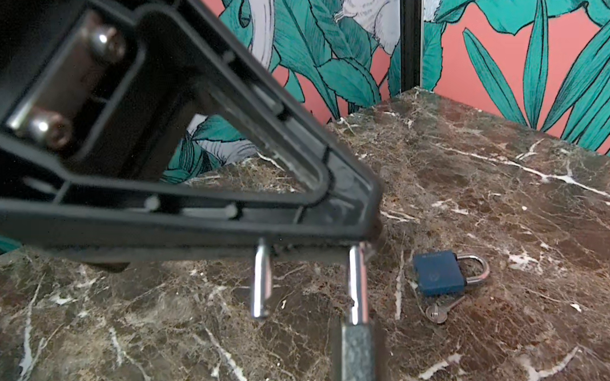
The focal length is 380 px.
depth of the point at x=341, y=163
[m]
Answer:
Approximately 0.093m.
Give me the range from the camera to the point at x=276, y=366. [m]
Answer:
Approximately 0.317m.
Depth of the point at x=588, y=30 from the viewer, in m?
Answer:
Approximately 0.479m.
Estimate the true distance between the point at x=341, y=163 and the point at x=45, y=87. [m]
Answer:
Approximately 0.061m.
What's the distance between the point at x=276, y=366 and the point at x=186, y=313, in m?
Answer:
Approximately 0.112m.
